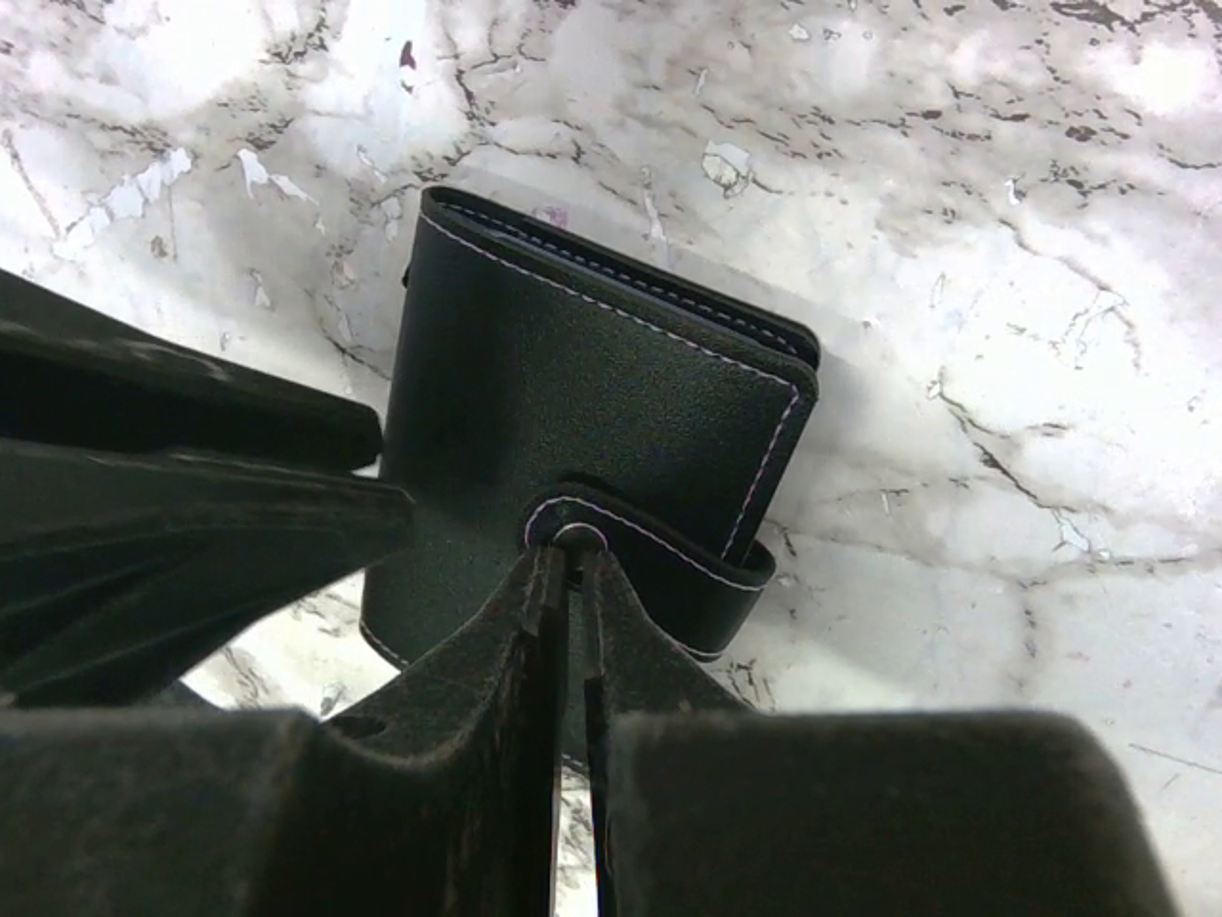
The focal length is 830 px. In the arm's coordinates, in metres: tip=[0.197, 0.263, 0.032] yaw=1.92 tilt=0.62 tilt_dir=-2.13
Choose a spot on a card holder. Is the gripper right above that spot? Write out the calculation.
Card holder: pixel (608, 392)
Where the gripper would land: (622, 518)
Gap right in the image ≈ 0.004 m
Gap up in the image ≈ 0.032 m
Image right, in the arm's axes = (cos(yaw), sin(yaw)) = (cos(1.92), sin(1.92)) = (-0.342, 0.940)
Image up, in the arm's axes = (-sin(yaw), cos(yaw)) = (-0.940, -0.342)
Move = gap right × image right + gap up × image up = 0.004 × (-0.342, 0.940) + 0.032 × (-0.940, -0.342) = (-0.031, -0.007) m
Goal = tip + move = (0.197, 0.263) + (-0.031, -0.007) = (0.166, 0.256) m
Length of the move = √((-0.031)² + (-0.007)²) = 0.032 m
Lined up (within 0.02 m)? 0.032 ≥ 0.02, so no
